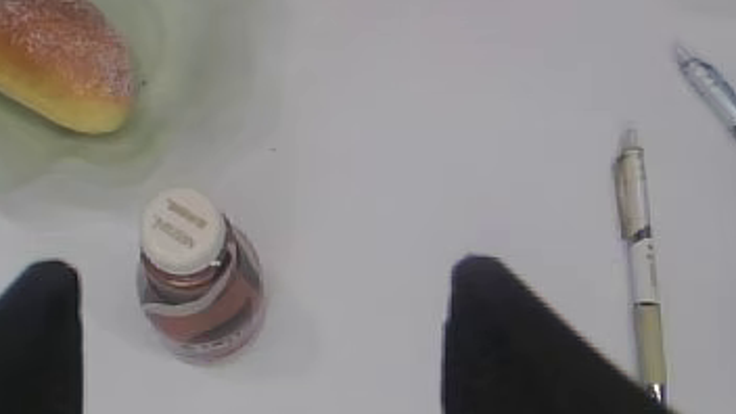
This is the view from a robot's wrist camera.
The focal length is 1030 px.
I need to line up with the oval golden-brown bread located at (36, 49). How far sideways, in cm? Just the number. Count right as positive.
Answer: -11.2
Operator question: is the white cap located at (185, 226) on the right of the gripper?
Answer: nope
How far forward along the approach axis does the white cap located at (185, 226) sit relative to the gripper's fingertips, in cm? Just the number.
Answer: 23.5
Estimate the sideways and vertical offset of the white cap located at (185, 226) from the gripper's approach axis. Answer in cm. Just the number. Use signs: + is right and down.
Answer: (-2.6, 12.2)
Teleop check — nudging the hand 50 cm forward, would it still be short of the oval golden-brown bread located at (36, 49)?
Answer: nope
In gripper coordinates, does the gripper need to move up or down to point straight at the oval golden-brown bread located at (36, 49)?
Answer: down
